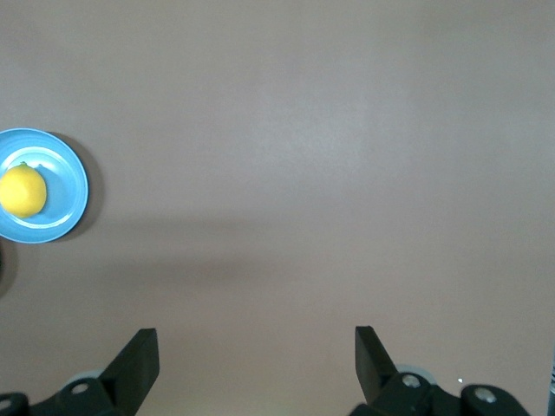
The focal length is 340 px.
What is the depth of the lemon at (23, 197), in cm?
58.4
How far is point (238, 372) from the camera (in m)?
0.650
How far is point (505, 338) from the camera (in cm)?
66.2
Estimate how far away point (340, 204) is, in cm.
62.1
